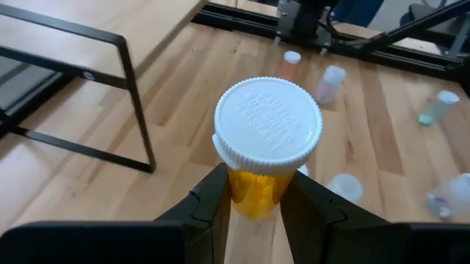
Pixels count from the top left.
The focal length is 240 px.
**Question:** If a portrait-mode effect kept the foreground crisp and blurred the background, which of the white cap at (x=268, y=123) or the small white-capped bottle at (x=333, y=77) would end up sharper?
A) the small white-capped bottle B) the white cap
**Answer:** B)

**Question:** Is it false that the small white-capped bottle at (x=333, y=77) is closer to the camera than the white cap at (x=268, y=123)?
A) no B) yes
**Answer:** B)

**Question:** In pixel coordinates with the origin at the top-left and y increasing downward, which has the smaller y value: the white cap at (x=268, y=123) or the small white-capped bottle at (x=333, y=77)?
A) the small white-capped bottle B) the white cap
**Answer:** A)

